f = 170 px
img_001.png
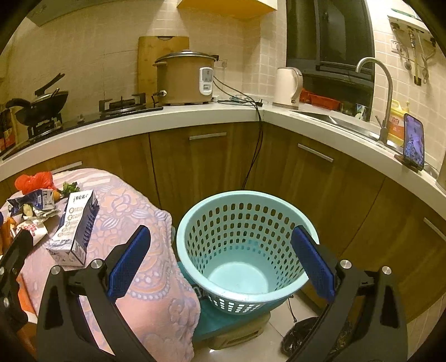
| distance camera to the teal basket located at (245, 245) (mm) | 471 |
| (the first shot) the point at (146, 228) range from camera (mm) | 101 |
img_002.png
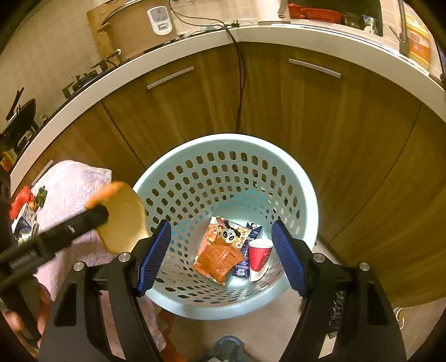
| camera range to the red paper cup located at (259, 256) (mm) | 292 |
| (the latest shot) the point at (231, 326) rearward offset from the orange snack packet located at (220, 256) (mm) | 206 |
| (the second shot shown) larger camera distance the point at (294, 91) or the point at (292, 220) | point at (294, 91) |
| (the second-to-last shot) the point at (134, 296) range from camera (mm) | 141 |
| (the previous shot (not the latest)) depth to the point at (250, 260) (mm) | 481 |
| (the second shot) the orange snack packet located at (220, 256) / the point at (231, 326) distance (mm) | 514 |
